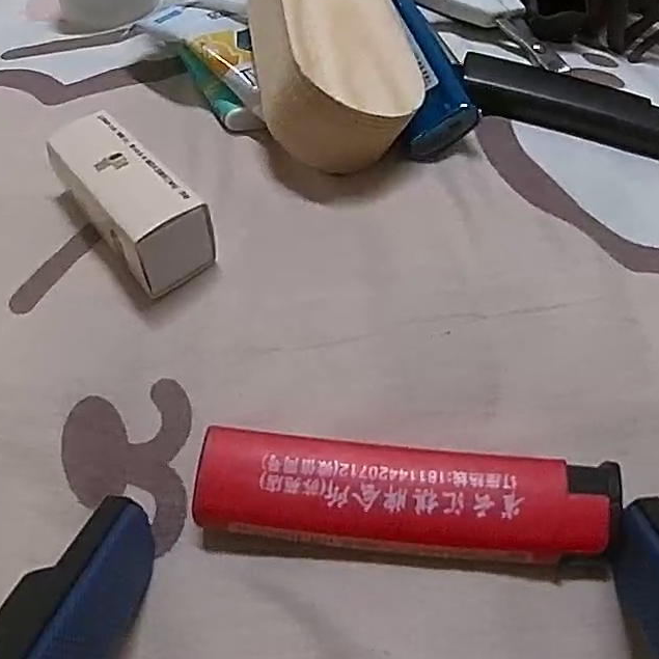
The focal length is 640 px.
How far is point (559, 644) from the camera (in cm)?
9.8
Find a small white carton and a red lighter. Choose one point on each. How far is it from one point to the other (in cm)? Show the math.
Small white carton: pixel (136, 201), depth ≈ 13.0 cm
Red lighter: pixel (401, 504), depth ≈ 10.6 cm
Offset in the image plane ≈ 8.1 cm
Depth offset = 13.0 - 10.6 = 2.4 cm
Straight-line distance = sqrt(offset in the image plane^2 + depth offset^2) = sqrt(8.1^2 + 2.4^2) = 8.4 cm
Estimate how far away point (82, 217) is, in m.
0.15
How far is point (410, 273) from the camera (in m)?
0.15
